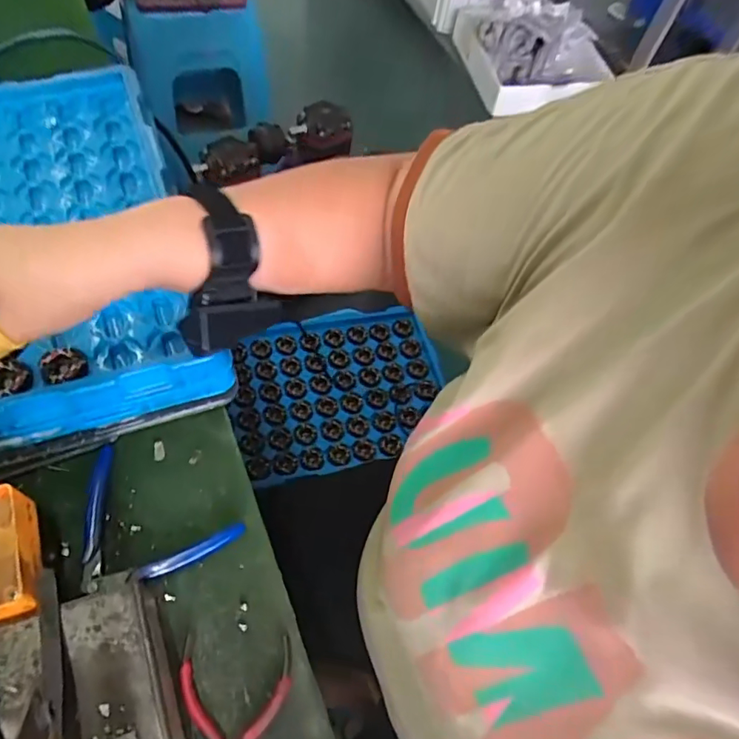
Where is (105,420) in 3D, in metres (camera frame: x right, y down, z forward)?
(-0.200, 0.040, 0.371)

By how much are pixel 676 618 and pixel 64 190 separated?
544mm

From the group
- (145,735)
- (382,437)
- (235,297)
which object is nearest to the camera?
(145,735)

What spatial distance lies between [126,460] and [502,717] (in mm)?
306

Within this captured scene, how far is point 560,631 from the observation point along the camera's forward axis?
0.736 ft

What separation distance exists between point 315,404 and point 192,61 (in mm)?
1066

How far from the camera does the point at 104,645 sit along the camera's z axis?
262 mm

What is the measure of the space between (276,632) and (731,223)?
0.32m

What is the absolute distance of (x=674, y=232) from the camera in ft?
0.70

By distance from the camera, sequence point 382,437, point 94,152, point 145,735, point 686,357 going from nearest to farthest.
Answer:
point 686,357 → point 145,735 → point 94,152 → point 382,437

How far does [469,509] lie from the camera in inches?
10.08

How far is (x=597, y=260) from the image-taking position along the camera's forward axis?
0.757ft

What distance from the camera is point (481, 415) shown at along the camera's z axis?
26.9cm

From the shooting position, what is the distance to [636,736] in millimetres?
198

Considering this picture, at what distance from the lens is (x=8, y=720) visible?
155 millimetres

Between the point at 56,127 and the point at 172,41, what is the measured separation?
3.092 ft

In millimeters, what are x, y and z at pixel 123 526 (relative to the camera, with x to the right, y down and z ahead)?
(-180, 115, 347)

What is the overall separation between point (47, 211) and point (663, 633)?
1.744ft

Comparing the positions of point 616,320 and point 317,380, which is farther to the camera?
point 317,380

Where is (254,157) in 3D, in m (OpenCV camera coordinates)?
(-0.201, -0.343, 0.928)

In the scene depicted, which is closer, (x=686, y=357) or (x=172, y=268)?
(x=686, y=357)

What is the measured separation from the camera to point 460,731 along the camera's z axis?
0.24 meters

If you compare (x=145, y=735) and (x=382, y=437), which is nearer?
(x=145, y=735)
